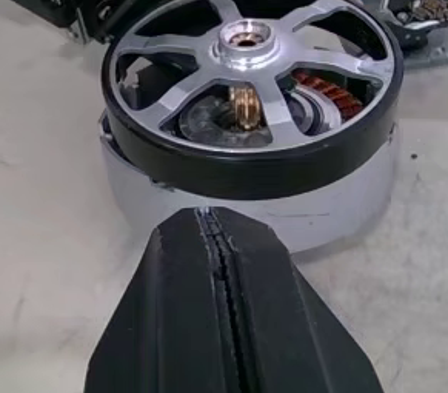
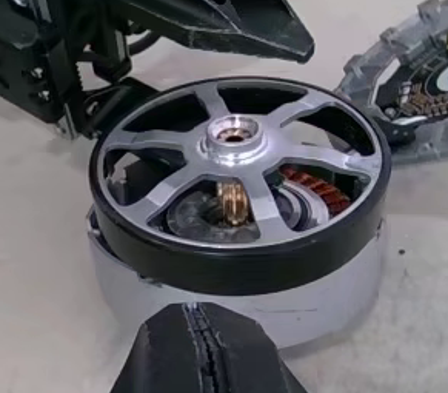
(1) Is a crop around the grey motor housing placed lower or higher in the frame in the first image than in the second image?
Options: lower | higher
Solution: higher
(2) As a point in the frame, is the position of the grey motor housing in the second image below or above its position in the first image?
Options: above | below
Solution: below
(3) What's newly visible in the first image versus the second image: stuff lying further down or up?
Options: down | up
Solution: down
